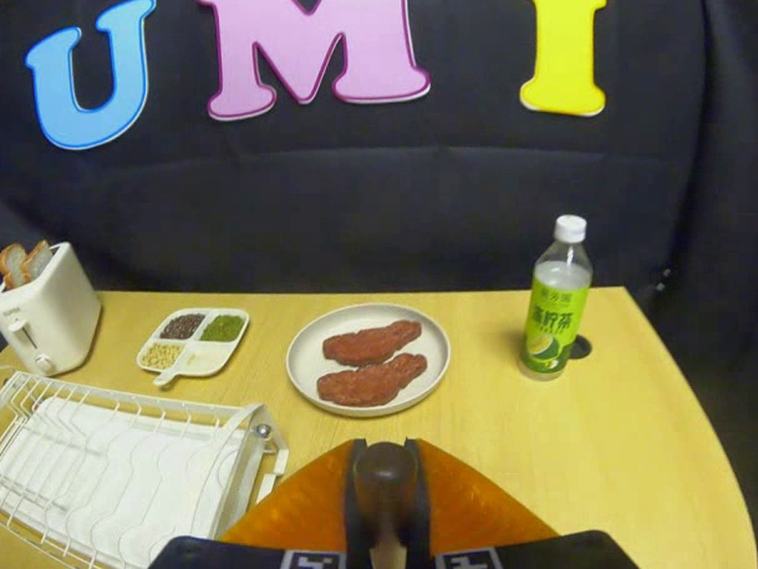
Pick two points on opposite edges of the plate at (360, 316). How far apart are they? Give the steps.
Physical size ≈ 18.7 cm
Edge pixels: (286, 360), (448, 360)
Size in pixels = 448 - 286 = 162 px
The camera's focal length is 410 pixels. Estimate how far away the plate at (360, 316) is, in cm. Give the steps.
Depth = focal length × physical size / size in pixels = 410 × 18.7 / 162 = 47.3 cm
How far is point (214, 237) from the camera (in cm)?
64.3
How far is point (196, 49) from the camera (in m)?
0.478
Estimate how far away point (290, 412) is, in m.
0.408
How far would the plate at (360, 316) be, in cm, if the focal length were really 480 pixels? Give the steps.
Depth = focal length × physical size / size in pixels = 480 × 18.7 / 162 = 55.4 cm
